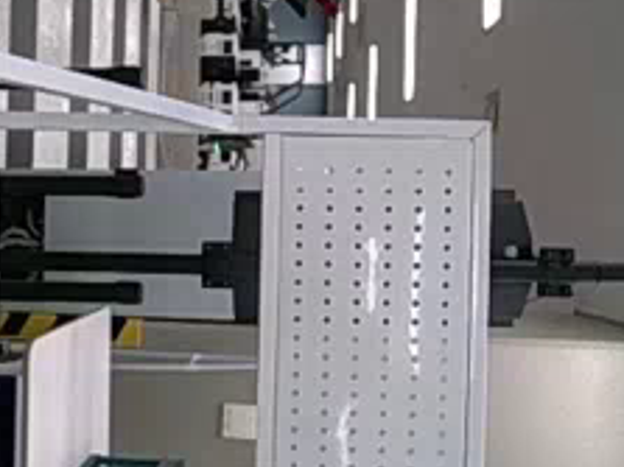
Q: Would you say pixel 43,353 is behind pixel 216,250, depth-wise, from the camera's view? Return a boolean.
A: False
Q: What's the distance between pixel 88,37 and pixel 306,12 (meters)?
A: 4.23 m
Q: Pixel 457,269 and pixel 88,37: which one is nearer to the camera?
A: Pixel 457,269
Q: Tell which is farther away: pixel 124,211 or pixel 230,82.
A: Pixel 230,82
Q: Quick one: depth of pixel 306,12 (meters)?
A: 7.55 m
